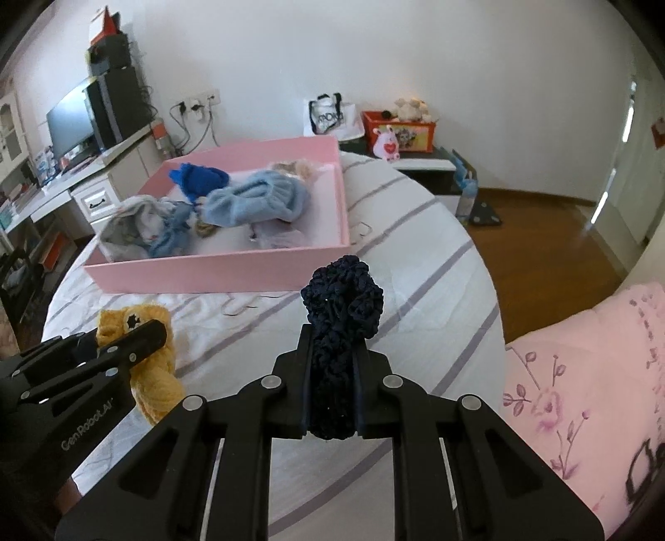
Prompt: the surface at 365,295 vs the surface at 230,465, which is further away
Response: the surface at 365,295

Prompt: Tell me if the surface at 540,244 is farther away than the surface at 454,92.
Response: yes

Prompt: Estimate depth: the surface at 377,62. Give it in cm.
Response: 104.6 centimetres

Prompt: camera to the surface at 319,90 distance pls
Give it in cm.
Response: 116.9 centimetres

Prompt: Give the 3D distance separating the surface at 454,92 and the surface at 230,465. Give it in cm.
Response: 177.0 centimetres

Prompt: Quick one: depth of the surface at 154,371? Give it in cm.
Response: 12.6 centimetres

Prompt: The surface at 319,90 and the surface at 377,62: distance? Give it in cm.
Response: 37.0 centimetres

